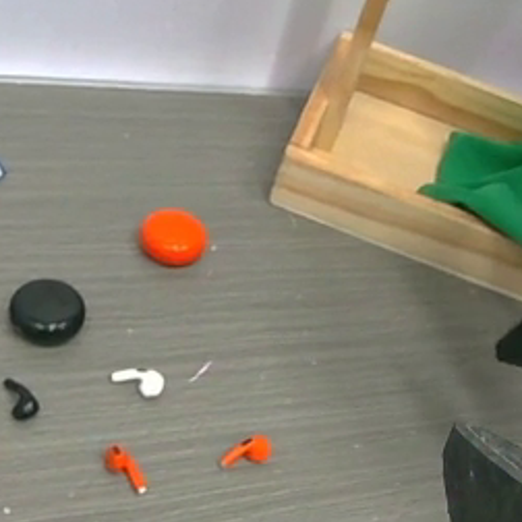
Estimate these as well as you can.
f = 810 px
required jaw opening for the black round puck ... 5 cm.
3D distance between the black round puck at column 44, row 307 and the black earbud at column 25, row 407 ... 7 cm.
